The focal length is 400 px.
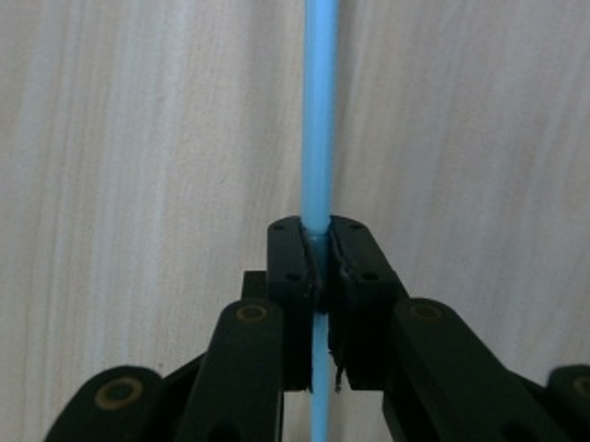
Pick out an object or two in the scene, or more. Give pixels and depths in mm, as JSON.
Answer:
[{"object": "straw", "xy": [319, 111], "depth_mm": 85}]

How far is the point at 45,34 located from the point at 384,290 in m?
0.122

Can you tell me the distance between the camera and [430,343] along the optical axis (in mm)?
61

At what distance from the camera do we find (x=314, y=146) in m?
0.086

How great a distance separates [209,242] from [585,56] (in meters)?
0.127

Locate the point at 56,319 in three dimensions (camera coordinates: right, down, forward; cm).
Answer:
(-8.1, 3.4, 13.3)

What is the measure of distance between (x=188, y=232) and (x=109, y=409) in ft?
0.269

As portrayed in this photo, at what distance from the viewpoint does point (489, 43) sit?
0.120m

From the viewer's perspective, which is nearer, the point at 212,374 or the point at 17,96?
the point at 212,374

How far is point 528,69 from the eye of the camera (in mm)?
121

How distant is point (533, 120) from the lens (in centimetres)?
12.4

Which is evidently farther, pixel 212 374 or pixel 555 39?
pixel 555 39

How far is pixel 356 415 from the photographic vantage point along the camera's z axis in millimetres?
139

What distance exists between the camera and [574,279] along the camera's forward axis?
0.439ft

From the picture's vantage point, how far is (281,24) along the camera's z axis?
0.386 ft

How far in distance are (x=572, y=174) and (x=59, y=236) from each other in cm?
16.5

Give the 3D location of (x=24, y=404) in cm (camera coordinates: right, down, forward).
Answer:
(-9.7, 6.6, 13.9)

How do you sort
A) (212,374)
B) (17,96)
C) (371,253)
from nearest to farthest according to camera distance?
(212,374)
(371,253)
(17,96)
